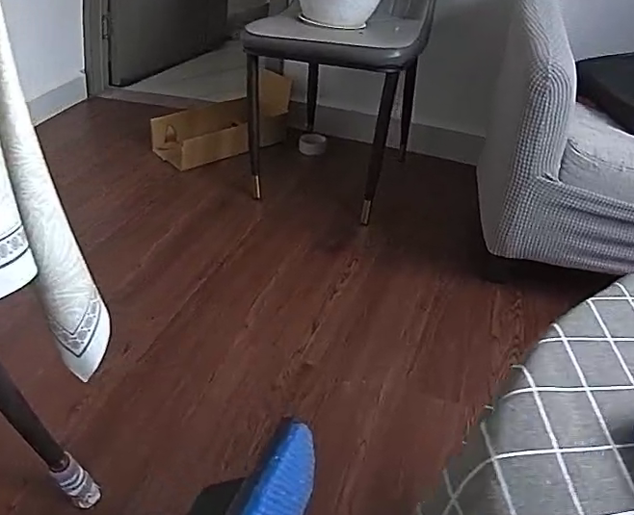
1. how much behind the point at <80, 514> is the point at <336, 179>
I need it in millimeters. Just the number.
869
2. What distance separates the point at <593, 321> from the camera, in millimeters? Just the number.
343
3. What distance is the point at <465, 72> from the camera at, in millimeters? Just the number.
1602
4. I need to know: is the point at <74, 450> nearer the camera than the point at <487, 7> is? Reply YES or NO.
YES.
